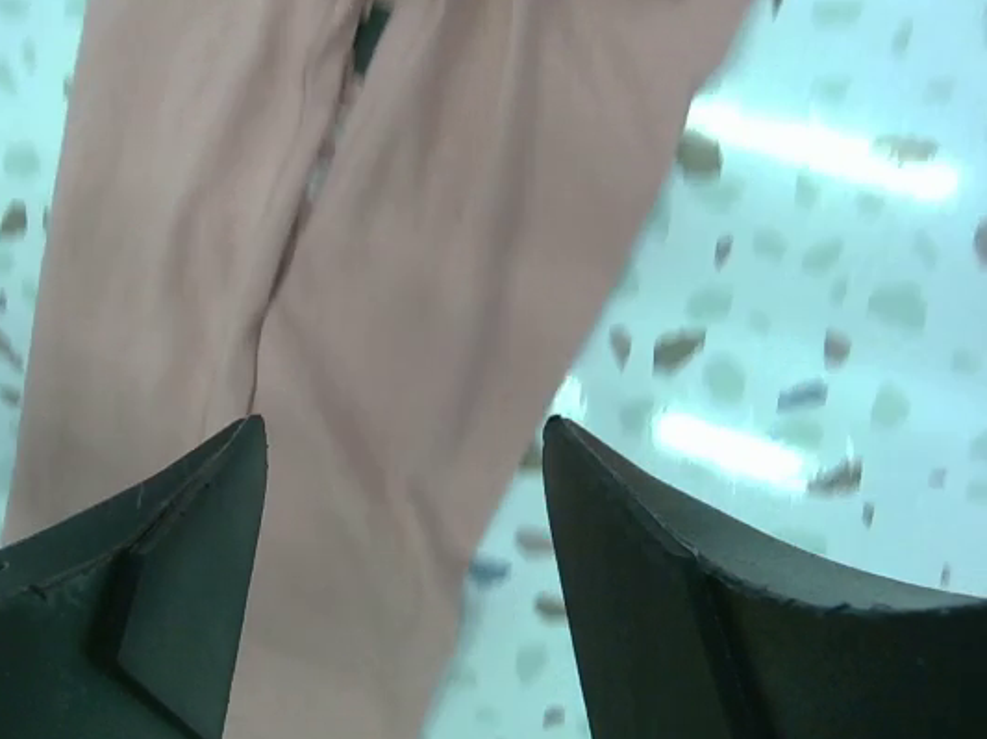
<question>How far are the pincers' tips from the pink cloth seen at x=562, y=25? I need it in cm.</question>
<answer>Approximately 16.9 cm.</answer>
